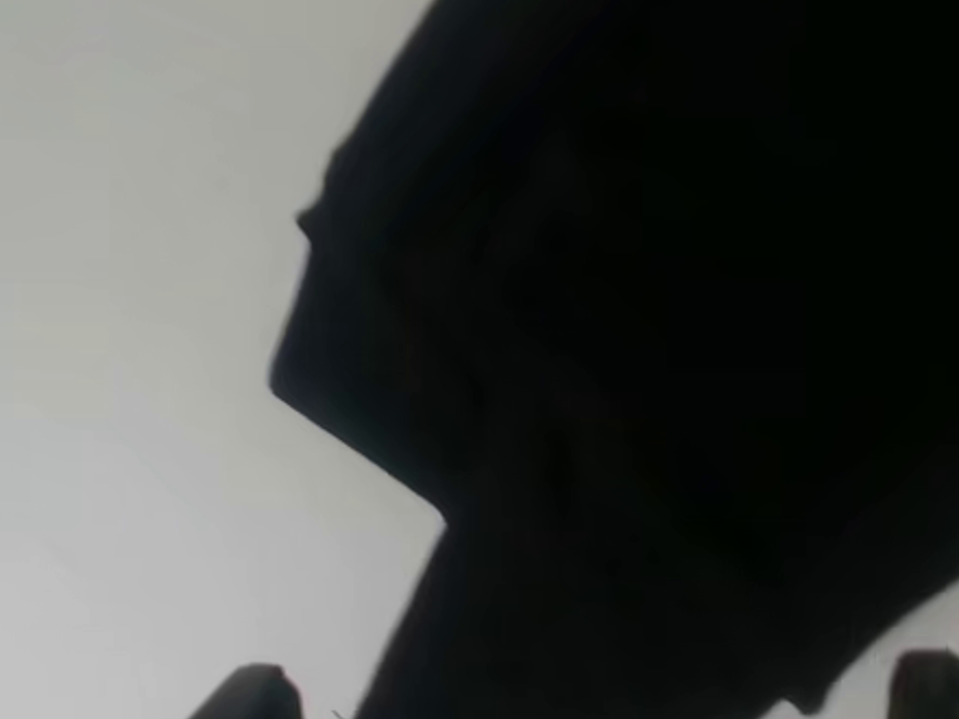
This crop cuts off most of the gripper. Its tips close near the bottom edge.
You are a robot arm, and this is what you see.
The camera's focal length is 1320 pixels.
1. Quick one: fingertip distance to the garment seen at <757, 264>?
11.5 cm.
